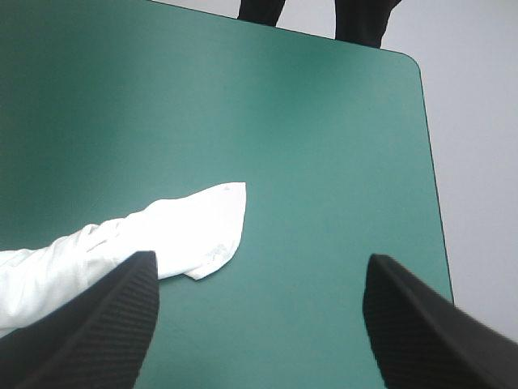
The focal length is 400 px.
The gripper's remaining advance to be level with the white cloth at x=193, y=231 is 277mm.
Measured sideways from the fingers, the position of the white cloth at x=193, y=231 is 73mm left.
